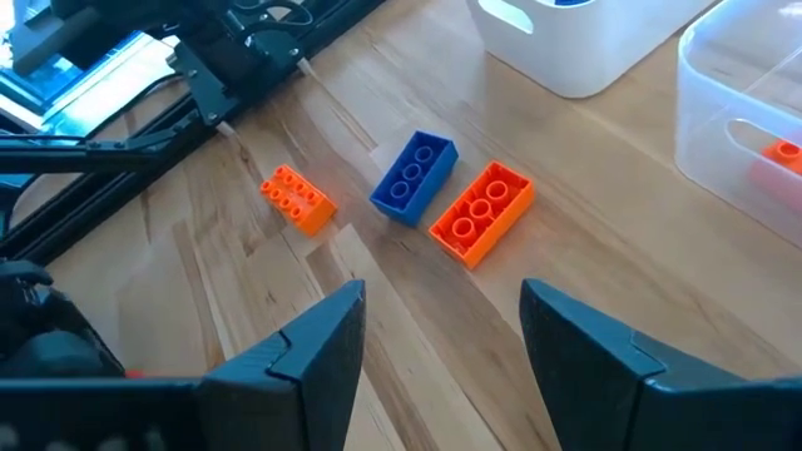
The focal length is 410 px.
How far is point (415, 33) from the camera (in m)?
0.401
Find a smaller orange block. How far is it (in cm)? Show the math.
Pixel: (298, 199)
Edge pixels: (284, 215), (312, 184)
Size in the image = √((312 - 284)² + (215 - 184)²) = 42 px
Actual size ≈ 3.2 cm
Depth = focal length × actual size / size in the image = 410 × 3.2 / 42 = 31.2 cm
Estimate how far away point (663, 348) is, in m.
0.068
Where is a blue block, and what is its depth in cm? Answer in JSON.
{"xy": [414, 178], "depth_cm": 28.5}
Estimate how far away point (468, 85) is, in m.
0.340
